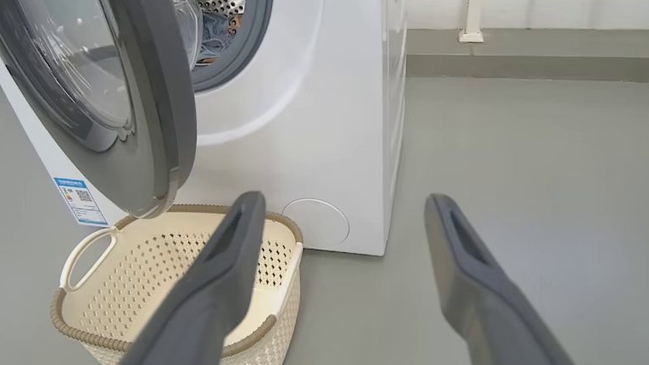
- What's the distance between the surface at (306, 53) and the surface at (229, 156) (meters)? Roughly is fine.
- Best guess: 0.20 m.
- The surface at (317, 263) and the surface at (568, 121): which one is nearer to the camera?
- That's the surface at (317, 263).
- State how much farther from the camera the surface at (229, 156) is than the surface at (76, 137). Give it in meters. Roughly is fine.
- 0.09 m more distance.
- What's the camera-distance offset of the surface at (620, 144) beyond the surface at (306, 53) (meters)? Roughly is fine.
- Looks like 0.37 m.
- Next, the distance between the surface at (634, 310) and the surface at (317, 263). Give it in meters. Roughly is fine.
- About 0.43 m, straight-line.
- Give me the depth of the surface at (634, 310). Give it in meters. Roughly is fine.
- 0.56 m from the camera.
